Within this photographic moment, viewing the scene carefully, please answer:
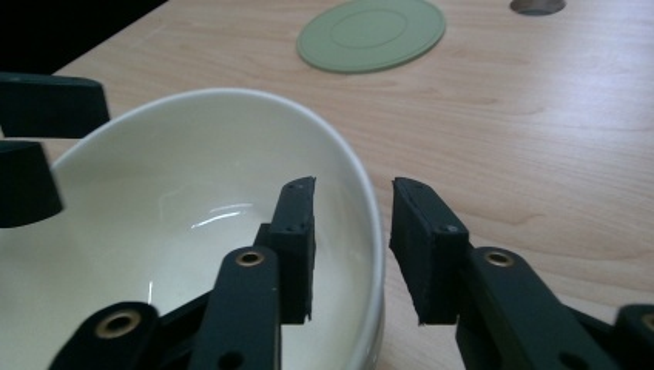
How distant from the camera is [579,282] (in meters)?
0.168

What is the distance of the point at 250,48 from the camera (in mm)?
399

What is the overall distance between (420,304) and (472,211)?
14.6 centimetres

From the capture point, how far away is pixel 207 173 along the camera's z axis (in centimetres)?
15.3

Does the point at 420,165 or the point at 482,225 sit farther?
the point at 420,165

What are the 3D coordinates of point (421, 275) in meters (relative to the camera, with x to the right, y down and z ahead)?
(0.021, 0.020, 0.075)

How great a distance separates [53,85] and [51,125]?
0.017 metres

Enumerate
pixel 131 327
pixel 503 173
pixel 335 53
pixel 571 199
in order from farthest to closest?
pixel 335 53
pixel 503 173
pixel 571 199
pixel 131 327

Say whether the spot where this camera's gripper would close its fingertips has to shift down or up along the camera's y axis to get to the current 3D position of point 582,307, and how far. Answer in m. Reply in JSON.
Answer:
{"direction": "down", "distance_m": 0.053}

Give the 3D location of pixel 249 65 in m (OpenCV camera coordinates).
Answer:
(-0.086, -0.133, 0.373)

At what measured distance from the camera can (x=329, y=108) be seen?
29.6 centimetres

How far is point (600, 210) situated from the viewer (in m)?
0.189

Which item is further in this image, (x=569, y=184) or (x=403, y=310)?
(x=569, y=184)

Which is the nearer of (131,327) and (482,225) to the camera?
(131,327)

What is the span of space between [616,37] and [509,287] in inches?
13.28

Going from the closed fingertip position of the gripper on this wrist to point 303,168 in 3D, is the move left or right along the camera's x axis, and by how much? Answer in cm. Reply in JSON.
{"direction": "left", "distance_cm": 1.8}

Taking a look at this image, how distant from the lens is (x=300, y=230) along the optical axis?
0.230 ft

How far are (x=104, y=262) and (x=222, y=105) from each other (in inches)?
3.42

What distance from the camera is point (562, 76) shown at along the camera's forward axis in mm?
265

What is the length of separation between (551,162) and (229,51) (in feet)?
1.168

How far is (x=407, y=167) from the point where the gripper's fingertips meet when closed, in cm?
13.5

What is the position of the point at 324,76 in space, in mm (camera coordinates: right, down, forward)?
(-2, -107, 330)

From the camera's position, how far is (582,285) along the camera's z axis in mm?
167

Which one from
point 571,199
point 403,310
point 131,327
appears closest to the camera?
point 131,327

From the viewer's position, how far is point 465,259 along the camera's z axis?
0.234ft

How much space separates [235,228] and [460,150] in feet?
0.536

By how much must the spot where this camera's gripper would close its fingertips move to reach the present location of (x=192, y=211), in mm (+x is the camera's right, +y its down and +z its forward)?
(-75, 7, 51)
